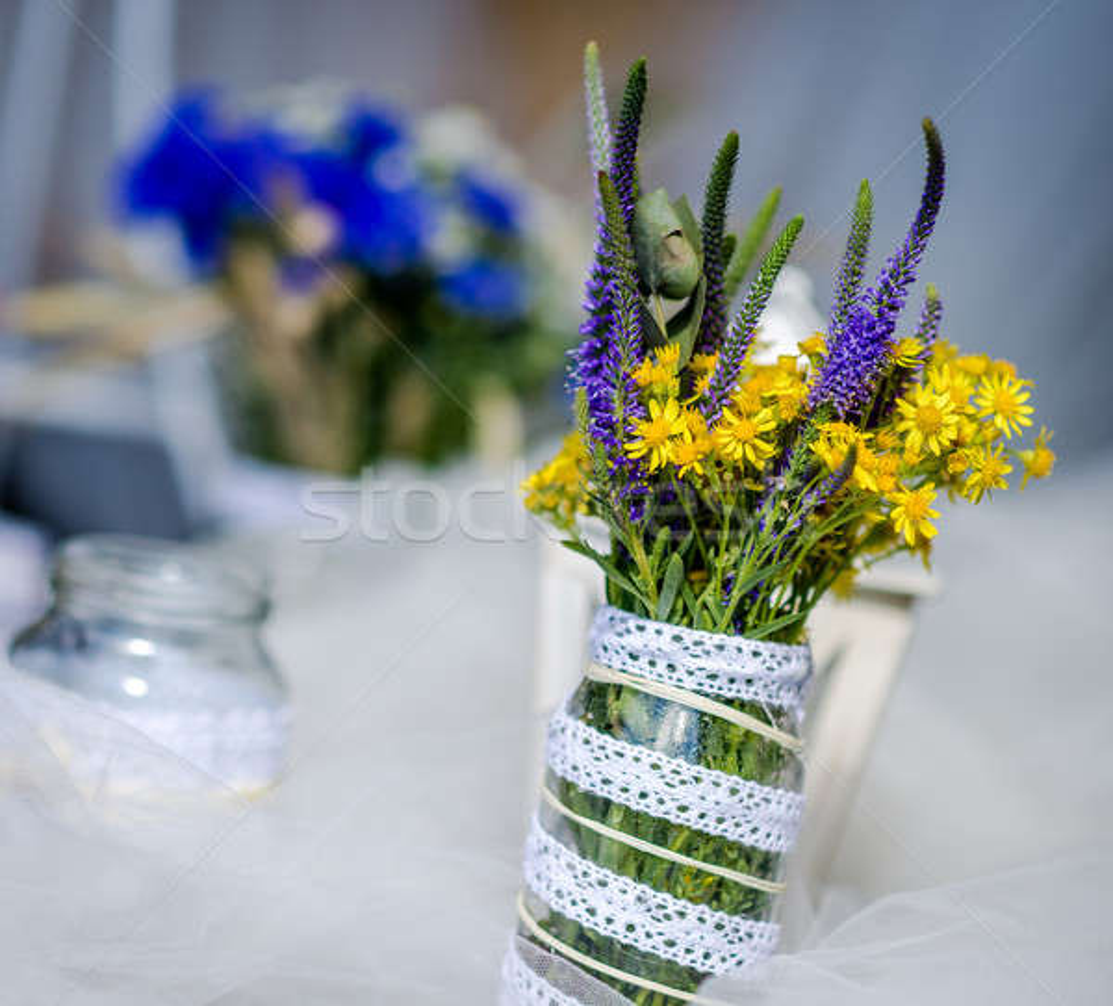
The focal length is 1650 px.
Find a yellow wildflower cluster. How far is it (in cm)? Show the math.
Pixel: (772, 414)
Opposite edges: (527, 481), (1050, 437)
Apparent size = √((1050 − 527)² + (481 − 437)²) = 525 px
Physical size ≈ 15.4 cm
Depth = focal length × physical size / apparent size = 1650 × 15.4 / 525 = 48.4 cm
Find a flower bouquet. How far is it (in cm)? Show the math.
Pixel: (358, 270)
Opposite edges: (162, 125), (537, 396)
Apparent size = √((537 − 162)² + (396 − 125)²) = 463 px
Physical size ≈ 26.8 cm
Depth = focal length × physical size / apparent size = 1650 × 26.8 / 463 = 95.5 cm
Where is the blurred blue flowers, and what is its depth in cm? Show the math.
Pixel: (338, 184)
Opposite edges: (138, 151), (520, 247)
Apparent size = √((520 − 138)² + (247 − 151)²) = 394 px
Physical size ≈ 22.2 cm
Depth = focal length × physical size / apparent size = 1650 × 22.2 / 394 = 93.0 cm
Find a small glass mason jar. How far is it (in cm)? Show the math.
Pixel: (164, 661)
Opposite edges: (60, 550), (271, 780)
Apparent size = √((271 − 60)² + (780 − 550)²) = 312 px
Physical size ≈ 11.4 cm
Depth = focal length × physical size / apparent size = 1650 × 11.4 / 312 = 60.3 cm
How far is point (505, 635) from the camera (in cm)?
83.3
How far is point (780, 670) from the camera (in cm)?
49.4
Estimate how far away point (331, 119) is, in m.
0.933
